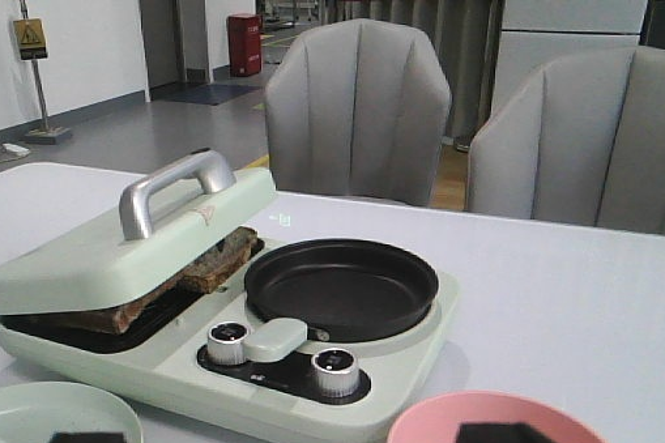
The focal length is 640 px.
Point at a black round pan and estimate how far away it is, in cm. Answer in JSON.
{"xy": [359, 290], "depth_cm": 57.3}
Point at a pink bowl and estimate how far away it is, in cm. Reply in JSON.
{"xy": [423, 434], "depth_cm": 41.6}
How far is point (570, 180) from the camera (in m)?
1.234
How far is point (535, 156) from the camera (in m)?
1.232
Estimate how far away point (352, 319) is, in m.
0.524
